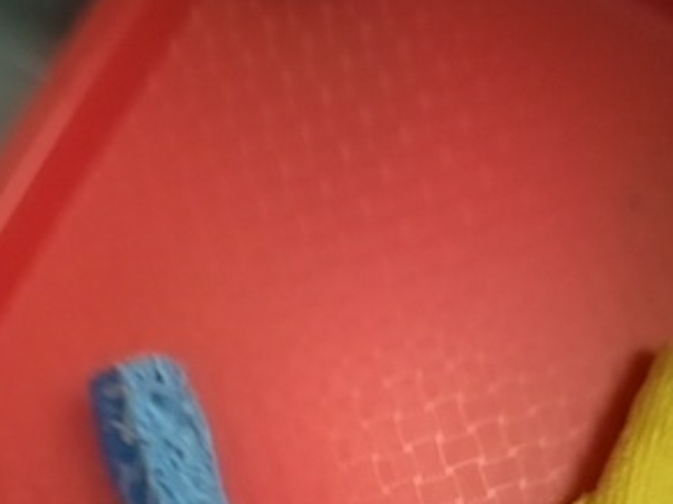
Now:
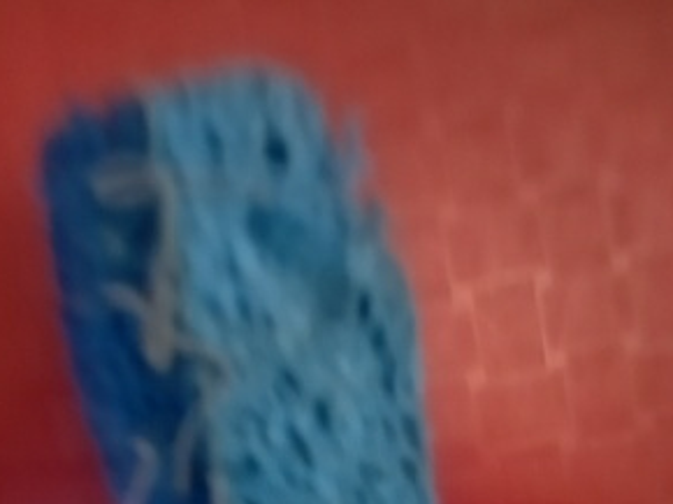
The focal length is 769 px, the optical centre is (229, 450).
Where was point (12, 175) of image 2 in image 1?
[87, 386]
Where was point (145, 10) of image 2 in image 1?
[135, 324]
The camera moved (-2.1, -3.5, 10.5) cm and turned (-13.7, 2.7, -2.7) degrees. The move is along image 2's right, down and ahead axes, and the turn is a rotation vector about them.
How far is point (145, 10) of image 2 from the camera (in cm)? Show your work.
In image 1: (135, 324)
Lens distortion: too large to triangulate
Depth by eye ≈ 6.8 cm
